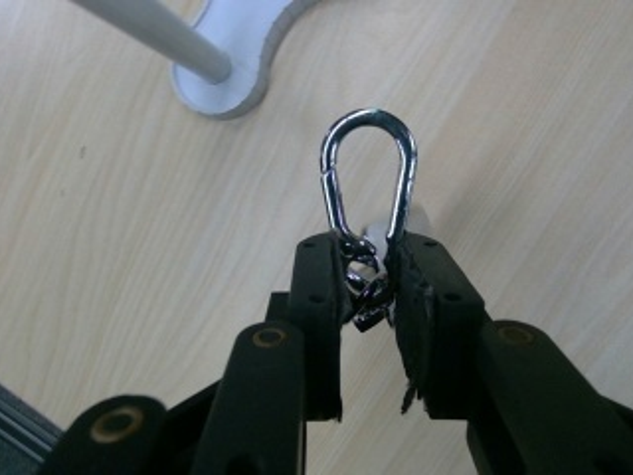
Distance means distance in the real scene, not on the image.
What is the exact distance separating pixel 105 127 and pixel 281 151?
0.126m

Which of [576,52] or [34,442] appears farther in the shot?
[34,442]

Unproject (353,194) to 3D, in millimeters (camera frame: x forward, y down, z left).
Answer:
(263, -26, -23)

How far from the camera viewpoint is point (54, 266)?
0.314 meters

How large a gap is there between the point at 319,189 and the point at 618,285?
181mm

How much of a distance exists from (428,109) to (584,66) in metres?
0.086

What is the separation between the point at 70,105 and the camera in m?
0.300

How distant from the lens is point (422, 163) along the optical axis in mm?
252

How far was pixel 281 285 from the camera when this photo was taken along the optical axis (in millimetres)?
277

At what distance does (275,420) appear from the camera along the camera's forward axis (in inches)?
2.11

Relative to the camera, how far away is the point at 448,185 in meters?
0.250

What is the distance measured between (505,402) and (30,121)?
0.354m

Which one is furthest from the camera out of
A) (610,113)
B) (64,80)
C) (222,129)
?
(64,80)

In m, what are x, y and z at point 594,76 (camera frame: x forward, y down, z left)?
(0.228, -0.089, -0.152)

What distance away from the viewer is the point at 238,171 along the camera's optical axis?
278 millimetres

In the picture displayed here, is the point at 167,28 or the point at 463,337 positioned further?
the point at 167,28

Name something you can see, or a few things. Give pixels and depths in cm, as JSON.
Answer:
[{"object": "silver carabiner", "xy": [370, 173], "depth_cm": 25.9}, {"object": "post", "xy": [157, 34], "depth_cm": 19.3}]

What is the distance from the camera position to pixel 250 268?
0.923 feet
